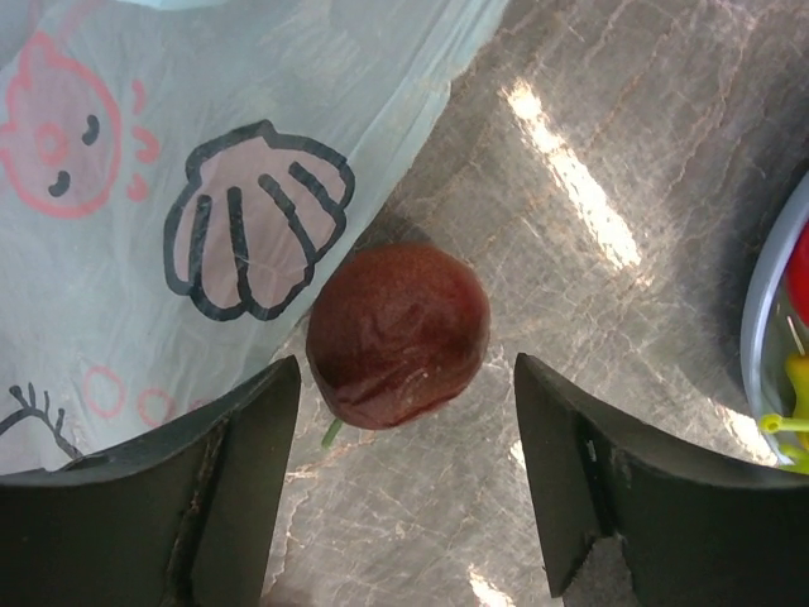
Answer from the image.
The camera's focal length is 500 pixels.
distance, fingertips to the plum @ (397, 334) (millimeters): 18
